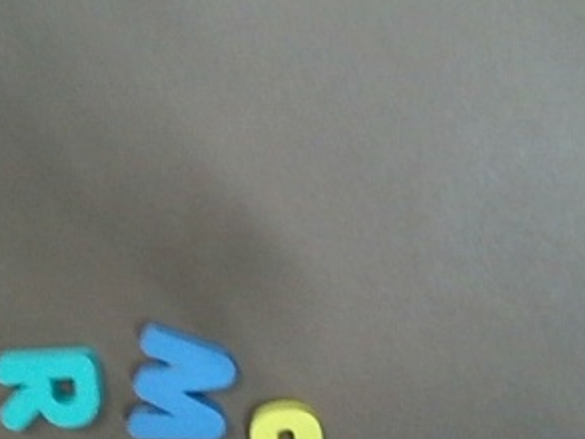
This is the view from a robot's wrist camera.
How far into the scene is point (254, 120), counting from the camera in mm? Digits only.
238
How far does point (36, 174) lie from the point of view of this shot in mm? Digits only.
239
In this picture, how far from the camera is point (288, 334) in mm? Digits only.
249
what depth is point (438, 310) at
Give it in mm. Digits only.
249
